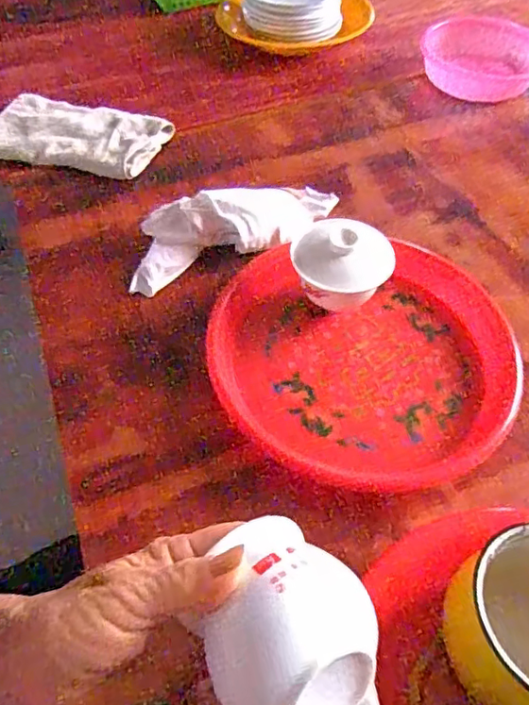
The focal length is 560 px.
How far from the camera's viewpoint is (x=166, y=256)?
55.6cm

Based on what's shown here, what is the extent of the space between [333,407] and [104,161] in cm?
41.0

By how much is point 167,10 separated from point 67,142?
42.7cm

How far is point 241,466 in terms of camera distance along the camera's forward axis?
0.436m

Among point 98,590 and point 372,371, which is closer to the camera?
point 98,590

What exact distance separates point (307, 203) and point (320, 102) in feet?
0.793

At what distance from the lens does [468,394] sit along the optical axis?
0.470 m

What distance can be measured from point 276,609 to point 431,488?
0.212m

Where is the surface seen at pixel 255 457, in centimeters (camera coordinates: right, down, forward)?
(-0.7, 7.8, 43.7)

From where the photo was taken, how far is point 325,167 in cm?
67.0

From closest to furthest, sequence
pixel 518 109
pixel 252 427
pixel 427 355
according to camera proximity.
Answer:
1. pixel 252 427
2. pixel 427 355
3. pixel 518 109

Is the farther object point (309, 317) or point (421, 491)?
point (309, 317)

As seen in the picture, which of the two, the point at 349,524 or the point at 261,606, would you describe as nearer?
the point at 261,606

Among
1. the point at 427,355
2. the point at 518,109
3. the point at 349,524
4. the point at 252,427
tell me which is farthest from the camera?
the point at 518,109

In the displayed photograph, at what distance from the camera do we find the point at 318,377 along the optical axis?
1.594 feet

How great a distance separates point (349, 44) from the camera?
811 mm

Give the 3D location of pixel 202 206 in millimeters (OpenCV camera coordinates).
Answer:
(-62, -148, 549)

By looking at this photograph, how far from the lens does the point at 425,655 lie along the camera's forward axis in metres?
0.367

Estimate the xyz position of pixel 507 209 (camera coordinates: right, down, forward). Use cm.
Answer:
(27.0, -16.0, 61.4)

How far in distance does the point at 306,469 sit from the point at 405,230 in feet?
0.991

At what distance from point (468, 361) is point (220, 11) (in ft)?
2.336

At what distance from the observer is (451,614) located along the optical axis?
1.230ft

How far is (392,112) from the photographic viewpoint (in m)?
0.743
